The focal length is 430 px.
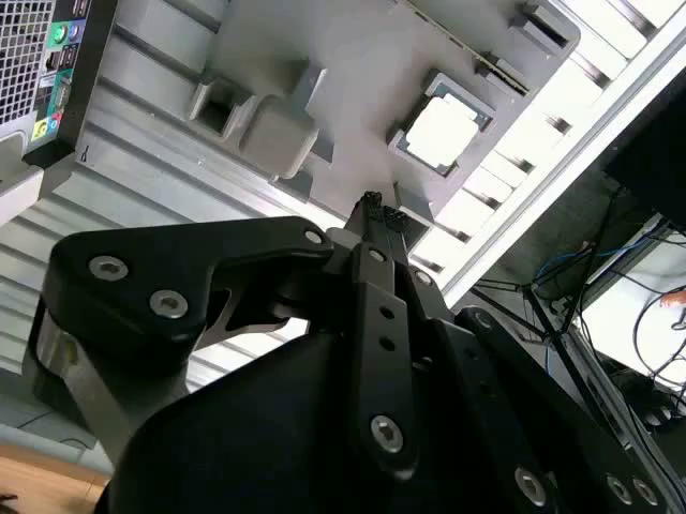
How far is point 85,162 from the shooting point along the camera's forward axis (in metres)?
0.352

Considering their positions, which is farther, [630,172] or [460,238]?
[630,172]

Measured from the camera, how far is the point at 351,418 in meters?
0.065

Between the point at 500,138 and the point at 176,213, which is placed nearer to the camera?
the point at 500,138

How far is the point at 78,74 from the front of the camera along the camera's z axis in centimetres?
29.7

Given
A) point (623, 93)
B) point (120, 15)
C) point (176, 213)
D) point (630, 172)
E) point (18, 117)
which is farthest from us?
point (630, 172)

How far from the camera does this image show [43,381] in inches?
3.16

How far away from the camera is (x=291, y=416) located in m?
0.068

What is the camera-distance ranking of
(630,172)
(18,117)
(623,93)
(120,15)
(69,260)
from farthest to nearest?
(630,172), (623,93), (120,15), (18,117), (69,260)

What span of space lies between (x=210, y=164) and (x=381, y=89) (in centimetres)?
15.1

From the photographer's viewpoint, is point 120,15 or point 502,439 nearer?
point 502,439

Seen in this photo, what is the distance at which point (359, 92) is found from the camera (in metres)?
0.314

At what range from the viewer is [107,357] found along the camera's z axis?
0.233ft

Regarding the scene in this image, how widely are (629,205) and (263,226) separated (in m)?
1.464

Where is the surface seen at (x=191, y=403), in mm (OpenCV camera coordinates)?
(-22, 22, 62)

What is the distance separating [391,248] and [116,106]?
0.291 m

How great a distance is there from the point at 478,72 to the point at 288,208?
0.605 feet

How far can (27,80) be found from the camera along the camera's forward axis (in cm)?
25.3

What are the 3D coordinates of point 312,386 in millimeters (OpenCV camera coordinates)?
(-5, 23, 75)

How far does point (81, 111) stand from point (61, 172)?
51 millimetres

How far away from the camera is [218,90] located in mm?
305

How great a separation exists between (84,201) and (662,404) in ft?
6.689

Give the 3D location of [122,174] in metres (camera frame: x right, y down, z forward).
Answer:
(-0.185, -0.069, 0.359)
